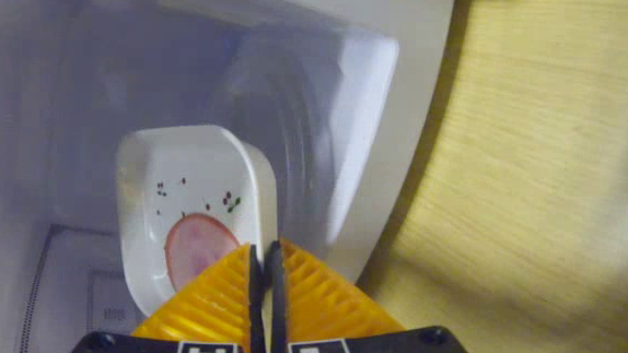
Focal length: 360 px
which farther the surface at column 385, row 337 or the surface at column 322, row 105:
the surface at column 322, row 105
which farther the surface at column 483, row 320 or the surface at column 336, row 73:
the surface at column 336, row 73
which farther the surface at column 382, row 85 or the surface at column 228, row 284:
the surface at column 382, row 85
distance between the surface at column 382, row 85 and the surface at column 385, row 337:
12 centimeters
